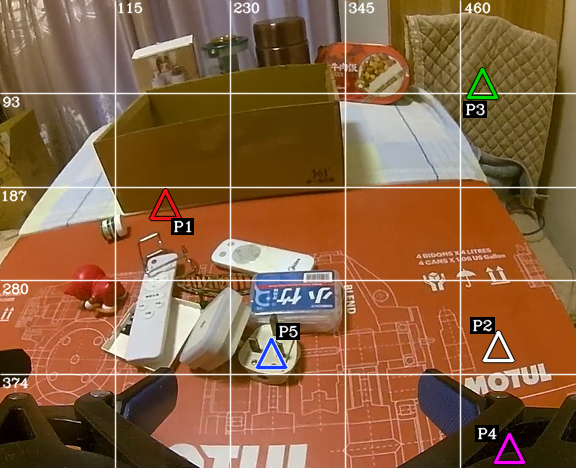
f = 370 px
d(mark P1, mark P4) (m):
0.518
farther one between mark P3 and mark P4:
mark P3
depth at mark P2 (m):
0.286
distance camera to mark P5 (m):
0.296
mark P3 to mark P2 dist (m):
0.713
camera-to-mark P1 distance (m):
0.520
